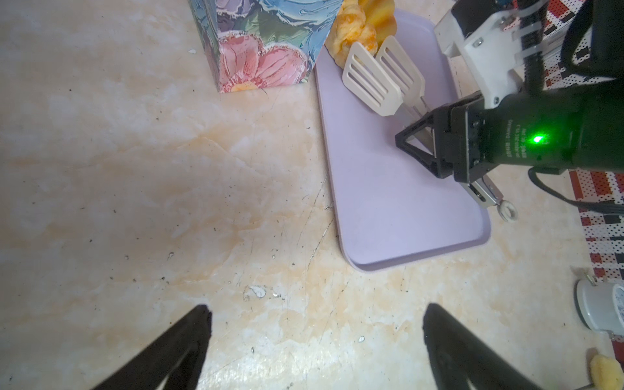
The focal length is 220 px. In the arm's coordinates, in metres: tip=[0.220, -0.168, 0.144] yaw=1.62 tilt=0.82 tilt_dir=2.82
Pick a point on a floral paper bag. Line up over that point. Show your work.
Floral paper bag: at (263, 44)
Spot straight below the gripper: (263, 287)
Error right in the picture ≈ -0.024 m
Error up in the picture ≈ 0.203 m
Picture right, in the arm's axes = (cos(yaw), sin(yaw)) = (cos(1.62), sin(1.62)) = (-0.049, 0.999)
Picture up, in the arm's axes = (-sin(yaw), cos(yaw)) = (-0.999, -0.049)
Move = error right * picture right + error up * picture up = -0.024 * (-0.049, 0.999) + 0.203 * (-0.999, -0.049) = (-0.202, -0.034) m
Goal = tip + move = (0.220, -0.168) + (-0.202, -0.034) = (0.018, -0.202) m
Length of the move = sqrt((-0.202)^2 + (-0.034)^2) = 0.205 m
Lined up to begin with (within 0.02 m)? 0.205 >= 0.02, so no
